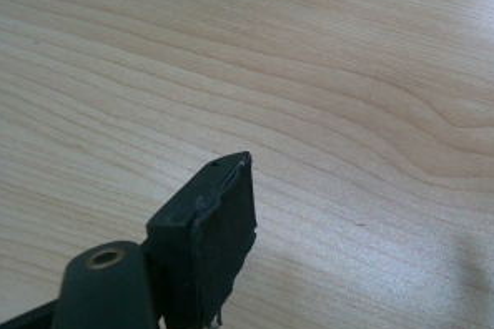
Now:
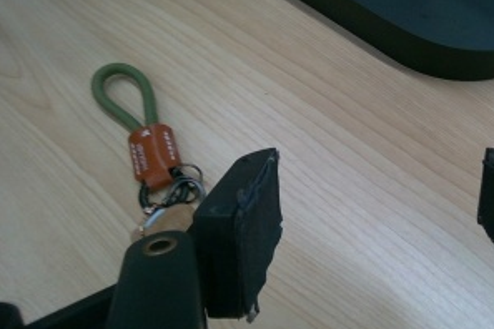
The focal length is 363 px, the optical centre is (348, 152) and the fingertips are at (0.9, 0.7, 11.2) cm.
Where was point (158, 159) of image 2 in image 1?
out of view
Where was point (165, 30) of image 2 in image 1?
out of view
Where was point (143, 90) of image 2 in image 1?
out of view
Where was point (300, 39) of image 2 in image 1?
out of view
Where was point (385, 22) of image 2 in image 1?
out of view
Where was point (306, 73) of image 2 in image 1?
[90, 10]
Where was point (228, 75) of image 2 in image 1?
out of view
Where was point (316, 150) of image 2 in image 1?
[99, 84]
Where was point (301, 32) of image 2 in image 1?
out of view
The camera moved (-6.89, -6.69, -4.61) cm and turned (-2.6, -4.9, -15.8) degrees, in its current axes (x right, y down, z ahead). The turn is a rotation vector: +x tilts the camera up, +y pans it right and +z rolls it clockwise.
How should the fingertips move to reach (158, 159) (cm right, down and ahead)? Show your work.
Same point in image 1: out of view, so can't triangulate
Depth ~ 20.4 cm
Right of the camera = (x - centre x) * depth / focal length = (158 - 348) * 20.4 / 363 = -10.7 cm
Down from the camera = (y - centre y) * depth / focal length = (159 - 152) * 20.4 / 363 = 0.4 cm
Offset = (right, down, depth) - fingertips = (-10.7, 0.4, 20.4) - (0.9, 0.7, 11.2) = (-11.6, -0.3, 9.2) cm
Between the fingers? no
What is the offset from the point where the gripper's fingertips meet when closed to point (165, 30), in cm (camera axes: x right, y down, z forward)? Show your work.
Same point in image 1: out of view, so can't triangulate
Depth ~ 27.0 cm
Right of the camera ~ -13.8 cm
Down from the camera ~ -9.2 cm
Offset = (right, down, depth) - fingertips = (-13.8, -9.2, 27.0) - (0.9, 0.7, 11.2) = (-14.7, -9.9, 15.8) cm
Between the fingers? no
